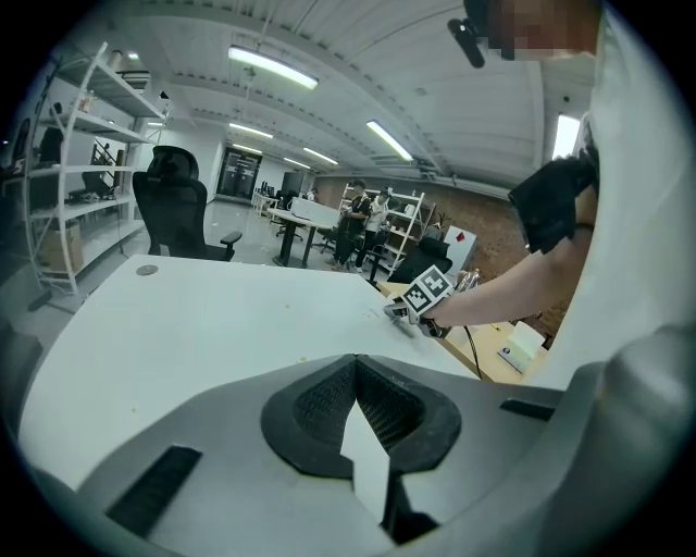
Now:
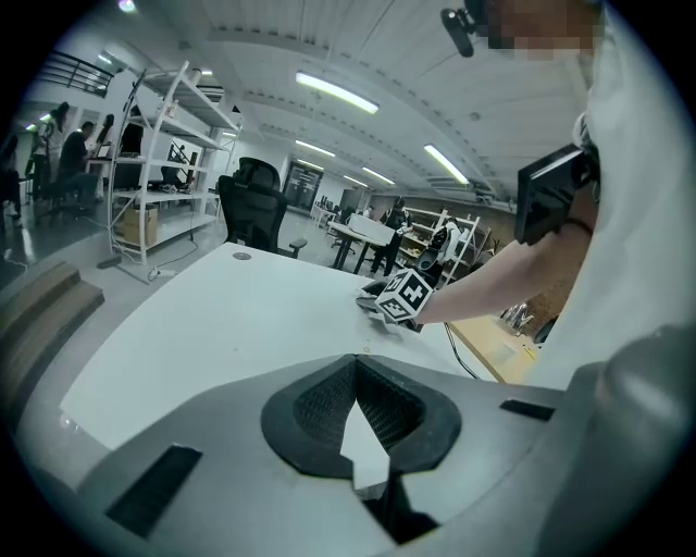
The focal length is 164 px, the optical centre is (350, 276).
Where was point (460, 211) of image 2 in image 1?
[405, 188]
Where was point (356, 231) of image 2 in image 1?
[299, 216]
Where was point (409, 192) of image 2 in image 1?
[353, 171]
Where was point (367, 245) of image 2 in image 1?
[313, 229]
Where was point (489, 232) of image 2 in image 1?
[434, 206]
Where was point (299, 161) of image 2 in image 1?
[235, 146]
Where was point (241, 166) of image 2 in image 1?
[155, 157]
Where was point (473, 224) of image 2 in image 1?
[418, 200]
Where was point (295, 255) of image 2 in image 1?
[229, 251]
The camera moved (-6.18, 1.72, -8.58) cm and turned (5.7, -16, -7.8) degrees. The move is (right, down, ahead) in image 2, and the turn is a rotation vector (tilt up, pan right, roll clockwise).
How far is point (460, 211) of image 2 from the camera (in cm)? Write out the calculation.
Match in image 1: (405, 188)
Lens distortion: too large to triangulate
Depth ≈ 380.0 cm
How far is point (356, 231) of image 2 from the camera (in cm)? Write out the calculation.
Match in image 1: (299, 216)
Lens distortion: small
With the camera's turn undone = (299, 216) rotated by (-5.7, 16, 7.8) degrees = (354, 233)
Parallax in x = 354 − 356 = -2 px, too small to triangulate
Depth ≈ 242.7 cm
